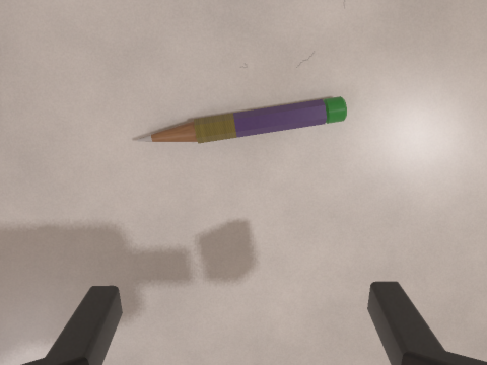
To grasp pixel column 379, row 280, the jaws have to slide right.
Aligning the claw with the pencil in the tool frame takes 5 mm to the right and 33 mm up.
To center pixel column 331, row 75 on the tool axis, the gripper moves 37 mm to the right and 49 mm up.
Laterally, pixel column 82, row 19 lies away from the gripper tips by 65 mm to the left.
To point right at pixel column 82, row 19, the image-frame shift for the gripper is up.
